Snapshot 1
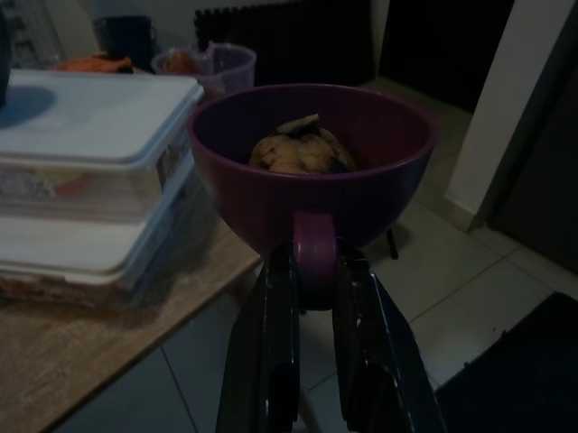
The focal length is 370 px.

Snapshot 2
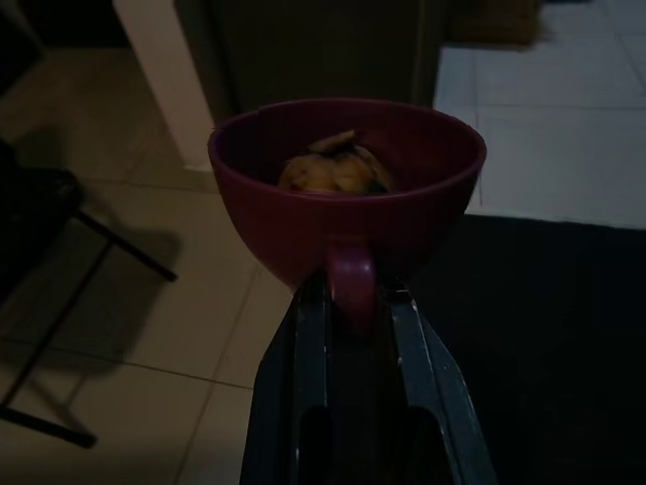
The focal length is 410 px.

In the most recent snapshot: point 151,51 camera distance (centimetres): 93.7
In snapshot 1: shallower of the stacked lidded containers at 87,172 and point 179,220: stacked lidded containers at 87,172
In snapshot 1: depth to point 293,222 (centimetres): 10.1
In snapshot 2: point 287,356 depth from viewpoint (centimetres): 7.6
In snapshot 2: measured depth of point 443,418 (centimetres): 6.5
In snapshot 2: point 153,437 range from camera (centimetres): 80.5
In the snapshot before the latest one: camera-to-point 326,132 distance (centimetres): 16.9
